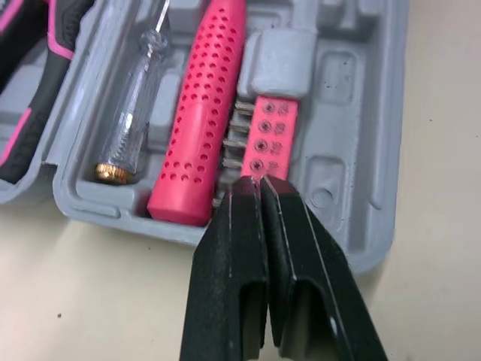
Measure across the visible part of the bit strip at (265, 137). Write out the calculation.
True span ≈ 1.6 cm
Edge pixels: (249, 135), (292, 142)
Apparent span = √((292 − 249)² + (142 − 135)²) = 44 px
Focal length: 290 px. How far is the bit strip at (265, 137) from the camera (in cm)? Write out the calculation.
Depth = focal length × true span ÷ apparent span = 290 × 1.6 ÷ 44 = 10.5 cm
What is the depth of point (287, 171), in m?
0.106
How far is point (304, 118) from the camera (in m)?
0.117
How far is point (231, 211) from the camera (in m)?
0.073
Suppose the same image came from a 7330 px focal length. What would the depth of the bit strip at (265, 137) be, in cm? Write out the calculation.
Depth = focal length × true span ÷ apparent span = 7330 × 1.6 ÷ 44 = 266.5 cm
